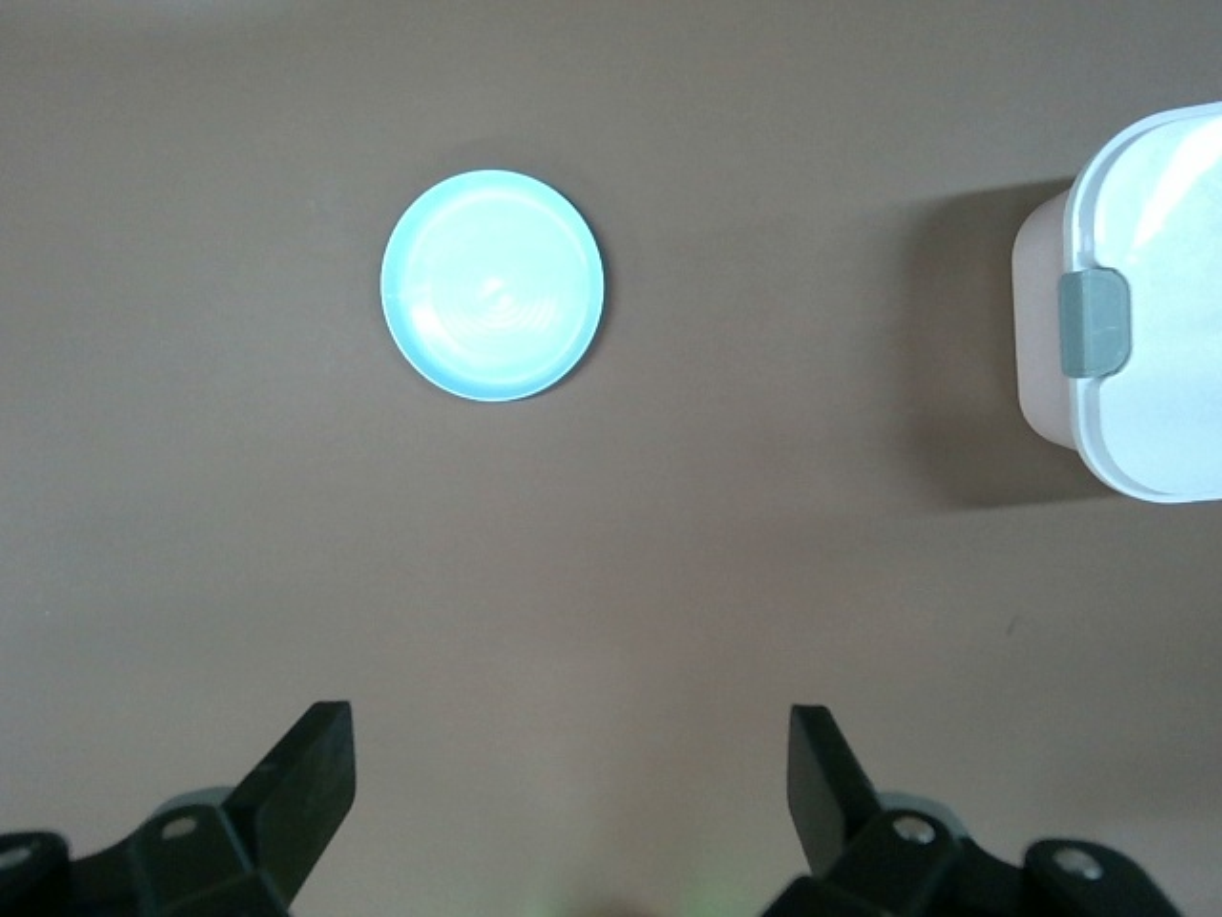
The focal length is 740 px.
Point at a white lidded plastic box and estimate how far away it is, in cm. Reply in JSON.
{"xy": [1144, 308], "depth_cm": 44.7}
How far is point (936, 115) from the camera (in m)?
0.582
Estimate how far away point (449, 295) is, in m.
0.617
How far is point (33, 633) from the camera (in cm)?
69.1
